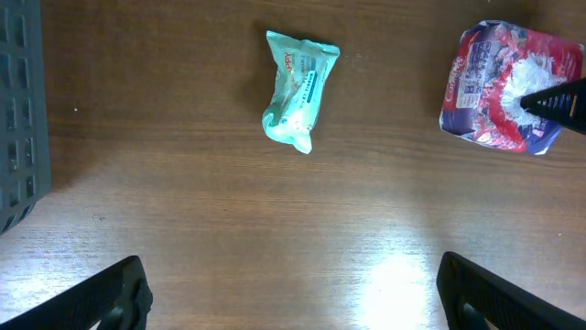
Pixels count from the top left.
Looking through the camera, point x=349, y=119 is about 14.6 inches away.
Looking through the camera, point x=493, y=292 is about 2.8 inches away.
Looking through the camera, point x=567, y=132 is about 16.3 inches away.
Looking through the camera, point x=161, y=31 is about 12.8 inches away.
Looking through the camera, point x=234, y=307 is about 15.6 inches away.
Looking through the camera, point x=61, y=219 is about 13.7 inches away.
